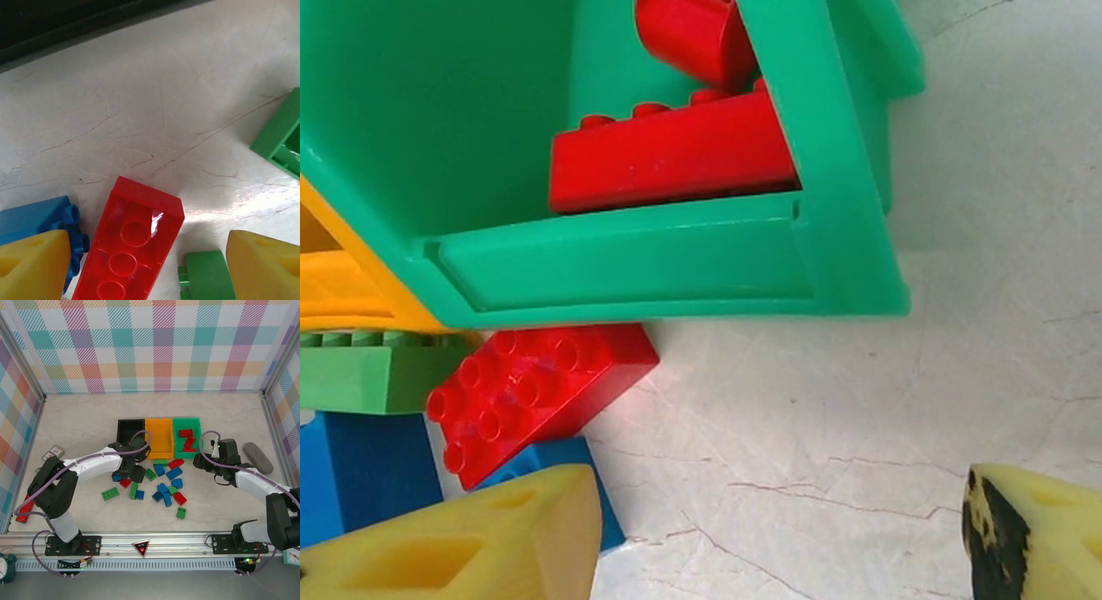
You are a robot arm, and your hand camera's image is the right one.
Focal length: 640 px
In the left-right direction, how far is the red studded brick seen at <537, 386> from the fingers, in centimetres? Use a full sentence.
The horizontal offset in the image from the tool tip to the red studded brick seen at <537, 386> is 6.1 cm left.
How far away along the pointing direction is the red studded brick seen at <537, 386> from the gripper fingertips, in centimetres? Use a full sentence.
Along where the gripper points, the separation between its tips and the red studded brick seen at <537, 386> is 6.2 cm.
